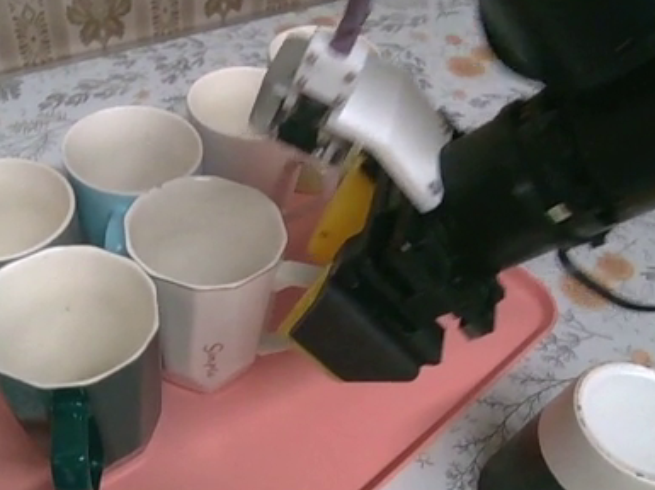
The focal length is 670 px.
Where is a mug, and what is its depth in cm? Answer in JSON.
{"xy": [63, 320], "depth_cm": 33.0}
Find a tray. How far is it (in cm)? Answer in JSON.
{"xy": [252, 470], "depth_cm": 38.0}
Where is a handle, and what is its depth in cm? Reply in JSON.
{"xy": [75, 431], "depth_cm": 27.5}
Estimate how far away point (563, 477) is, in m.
0.31
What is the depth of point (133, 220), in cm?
34.1
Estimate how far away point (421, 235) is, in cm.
25.0
